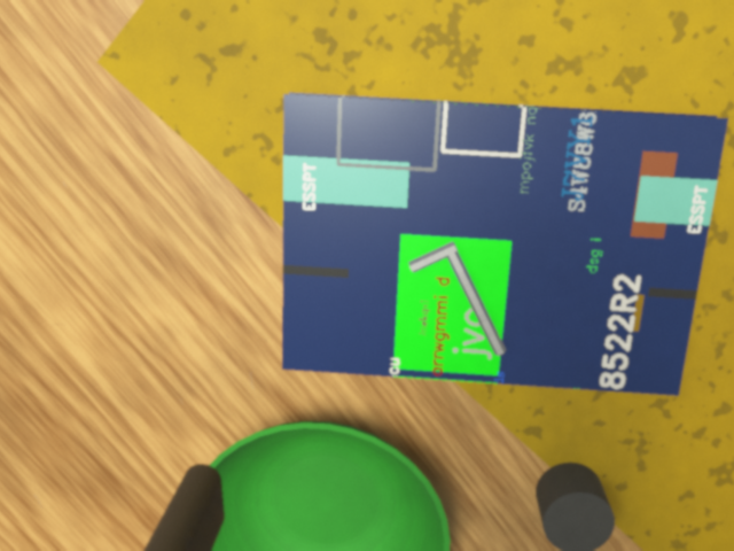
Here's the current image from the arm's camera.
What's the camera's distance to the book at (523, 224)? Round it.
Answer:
36 centimeters.
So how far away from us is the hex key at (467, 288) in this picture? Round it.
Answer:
37 centimeters.
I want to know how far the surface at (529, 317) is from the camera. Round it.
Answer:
38 centimeters.
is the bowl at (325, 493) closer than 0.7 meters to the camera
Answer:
Yes.
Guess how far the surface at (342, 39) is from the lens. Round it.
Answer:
36 centimeters.
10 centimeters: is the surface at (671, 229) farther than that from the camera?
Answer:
Yes.
